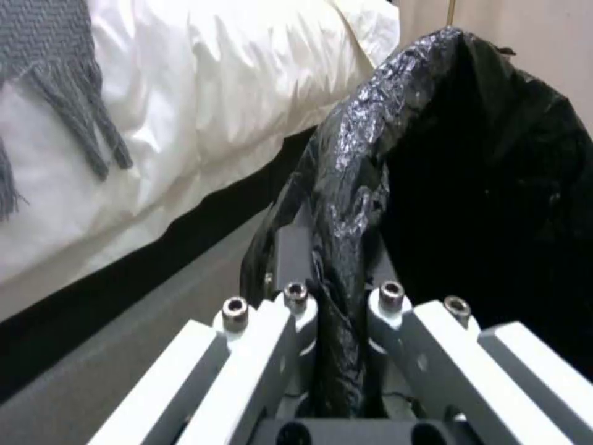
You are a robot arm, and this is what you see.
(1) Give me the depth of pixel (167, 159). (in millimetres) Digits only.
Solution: 395
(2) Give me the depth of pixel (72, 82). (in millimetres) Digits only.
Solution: 297
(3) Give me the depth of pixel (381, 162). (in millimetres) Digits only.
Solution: 115
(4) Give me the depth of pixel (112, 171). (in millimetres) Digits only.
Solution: 338
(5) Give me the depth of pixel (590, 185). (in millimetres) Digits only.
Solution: 161
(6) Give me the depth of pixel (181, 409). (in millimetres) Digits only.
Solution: 66
